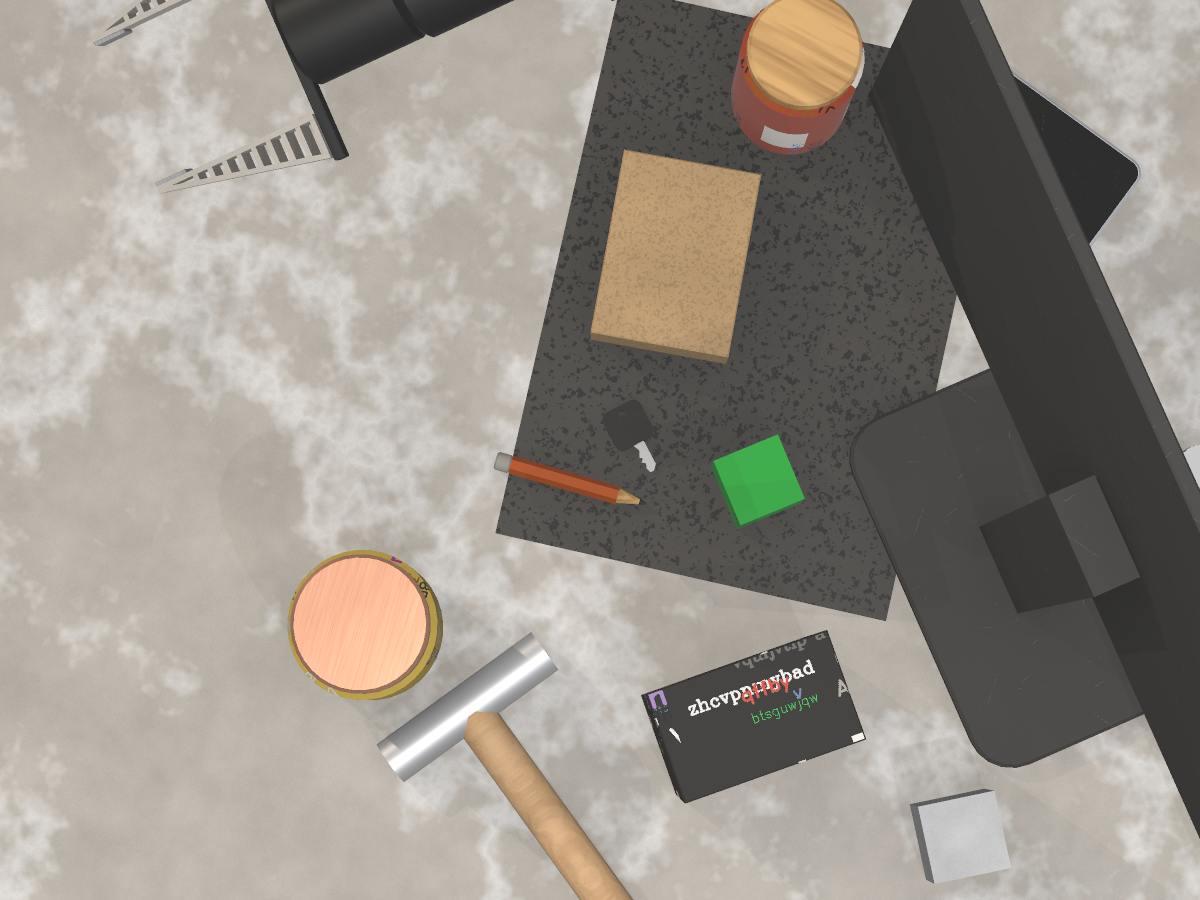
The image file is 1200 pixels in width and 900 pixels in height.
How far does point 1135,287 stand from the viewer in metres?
1.805

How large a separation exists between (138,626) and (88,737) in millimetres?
70

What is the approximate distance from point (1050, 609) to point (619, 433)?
0.271 meters

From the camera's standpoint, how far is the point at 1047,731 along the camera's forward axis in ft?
5.818

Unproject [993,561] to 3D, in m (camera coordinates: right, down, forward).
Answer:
(0.229, 0.065, 1.781)

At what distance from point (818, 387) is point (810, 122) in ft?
0.567

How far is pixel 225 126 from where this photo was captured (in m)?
1.811

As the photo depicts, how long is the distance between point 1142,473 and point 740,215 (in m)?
0.425

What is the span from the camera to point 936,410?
70.42 inches

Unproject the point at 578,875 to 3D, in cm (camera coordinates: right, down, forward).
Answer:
(-1.2, 24.3, 175.1)

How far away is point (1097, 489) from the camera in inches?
59.62

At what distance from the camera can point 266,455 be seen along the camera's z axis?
1795mm

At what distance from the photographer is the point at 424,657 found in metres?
1.708

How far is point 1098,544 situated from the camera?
1.512 meters

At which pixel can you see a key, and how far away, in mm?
(630, 430), 1794 mm
